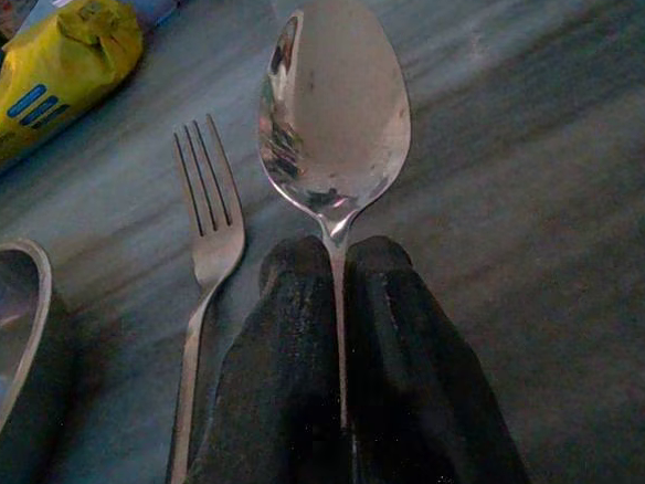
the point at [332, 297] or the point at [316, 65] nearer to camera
The point at [332, 297].
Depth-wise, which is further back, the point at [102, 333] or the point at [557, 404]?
The point at [102, 333].
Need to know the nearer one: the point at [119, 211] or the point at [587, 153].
The point at [587, 153].
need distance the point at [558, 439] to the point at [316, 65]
99 millimetres.
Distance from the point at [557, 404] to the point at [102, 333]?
143 millimetres.
